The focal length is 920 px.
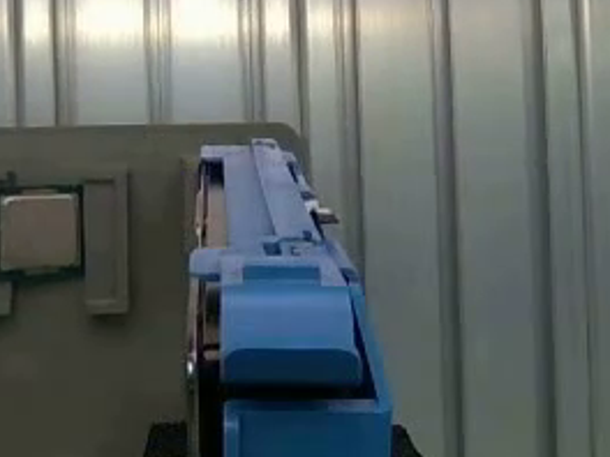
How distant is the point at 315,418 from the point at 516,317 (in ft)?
1.002

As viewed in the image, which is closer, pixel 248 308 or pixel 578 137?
pixel 248 308

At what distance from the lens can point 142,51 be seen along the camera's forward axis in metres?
0.377

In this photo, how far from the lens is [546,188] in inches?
15.95

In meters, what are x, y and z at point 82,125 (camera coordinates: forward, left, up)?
(0.370, 0.092, 0.042)

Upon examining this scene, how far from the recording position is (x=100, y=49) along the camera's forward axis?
37.5 cm

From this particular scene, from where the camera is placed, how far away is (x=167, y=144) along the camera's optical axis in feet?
1.223

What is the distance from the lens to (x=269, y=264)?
12.8 centimetres

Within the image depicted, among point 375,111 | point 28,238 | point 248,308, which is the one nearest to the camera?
point 248,308

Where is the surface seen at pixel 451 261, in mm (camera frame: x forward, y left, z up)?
(404, -62, -13)

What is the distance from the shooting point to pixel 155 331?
38.0 centimetres

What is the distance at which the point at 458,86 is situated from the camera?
1.294ft

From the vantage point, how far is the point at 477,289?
1.324 ft

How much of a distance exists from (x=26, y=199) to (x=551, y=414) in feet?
0.782

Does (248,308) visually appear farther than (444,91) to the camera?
No

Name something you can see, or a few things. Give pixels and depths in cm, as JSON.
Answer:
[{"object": "blue bracket", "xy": [278, 416], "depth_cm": 11.4}]

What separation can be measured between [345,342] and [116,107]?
0.282 m

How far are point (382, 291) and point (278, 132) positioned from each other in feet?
0.264
